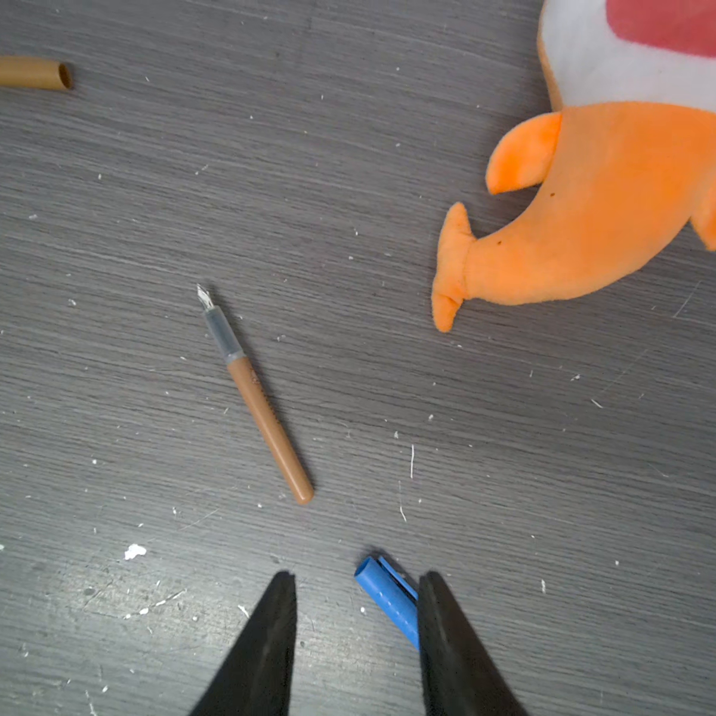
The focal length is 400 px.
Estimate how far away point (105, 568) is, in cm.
21.0
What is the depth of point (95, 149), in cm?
23.6
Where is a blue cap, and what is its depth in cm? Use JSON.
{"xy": [389, 599], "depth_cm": 20.3}
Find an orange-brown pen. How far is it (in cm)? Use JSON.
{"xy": [268, 421], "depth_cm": 21.3}
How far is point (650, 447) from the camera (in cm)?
22.6
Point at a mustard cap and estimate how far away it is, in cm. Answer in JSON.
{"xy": [13, 74], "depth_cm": 22.9}
